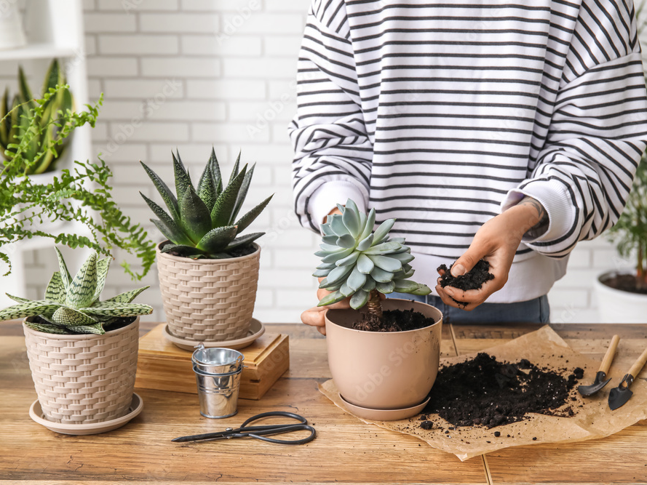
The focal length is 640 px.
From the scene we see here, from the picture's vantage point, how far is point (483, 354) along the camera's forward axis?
110 cm

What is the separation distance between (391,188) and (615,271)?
1.82m

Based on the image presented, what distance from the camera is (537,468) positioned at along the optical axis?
83 centimetres

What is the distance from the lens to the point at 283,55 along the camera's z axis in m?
2.78

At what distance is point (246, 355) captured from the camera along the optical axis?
1054 mm

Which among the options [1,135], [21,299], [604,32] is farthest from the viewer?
[1,135]

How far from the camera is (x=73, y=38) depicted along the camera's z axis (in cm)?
232

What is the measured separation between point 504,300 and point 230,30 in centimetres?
186

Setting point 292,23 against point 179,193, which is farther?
point 292,23

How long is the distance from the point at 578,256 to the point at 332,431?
223 centimetres

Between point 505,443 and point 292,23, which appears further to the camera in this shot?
point 292,23

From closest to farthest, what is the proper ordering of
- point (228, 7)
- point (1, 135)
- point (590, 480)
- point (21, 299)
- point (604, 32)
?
point (590, 480) → point (21, 299) → point (604, 32) → point (1, 135) → point (228, 7)

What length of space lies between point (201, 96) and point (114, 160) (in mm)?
487

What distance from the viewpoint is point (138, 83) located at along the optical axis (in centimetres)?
282

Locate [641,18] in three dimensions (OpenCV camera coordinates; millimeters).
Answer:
(1333, -939, 2677)

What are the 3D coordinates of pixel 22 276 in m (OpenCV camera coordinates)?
(-1.06, 0.12, 2.28)

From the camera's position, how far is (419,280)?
145 cm

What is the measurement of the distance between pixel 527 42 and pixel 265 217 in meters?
1.75

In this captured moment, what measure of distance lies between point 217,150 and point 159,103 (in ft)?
1.05

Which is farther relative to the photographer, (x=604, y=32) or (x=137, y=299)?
(x=137, y=299)

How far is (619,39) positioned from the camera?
4.21 feet

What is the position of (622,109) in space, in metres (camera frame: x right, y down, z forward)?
(0.62, -0.27, 1.32)

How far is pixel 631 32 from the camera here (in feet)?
4.30
